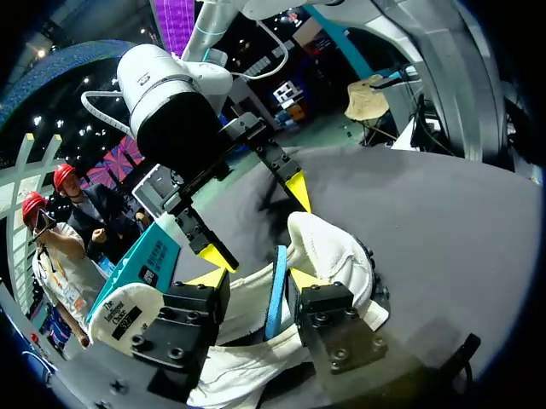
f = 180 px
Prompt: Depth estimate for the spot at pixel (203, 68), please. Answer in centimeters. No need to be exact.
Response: 23 centimeters

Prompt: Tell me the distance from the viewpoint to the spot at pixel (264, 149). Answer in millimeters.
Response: 164 millimeters

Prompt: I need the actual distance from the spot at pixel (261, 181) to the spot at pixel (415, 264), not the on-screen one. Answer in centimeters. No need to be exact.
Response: 55 centimeters

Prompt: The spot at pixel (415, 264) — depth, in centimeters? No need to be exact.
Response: 13 centimeters

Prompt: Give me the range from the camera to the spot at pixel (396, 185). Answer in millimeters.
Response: 222 millimeters

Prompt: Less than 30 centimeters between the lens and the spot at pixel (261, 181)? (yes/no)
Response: No

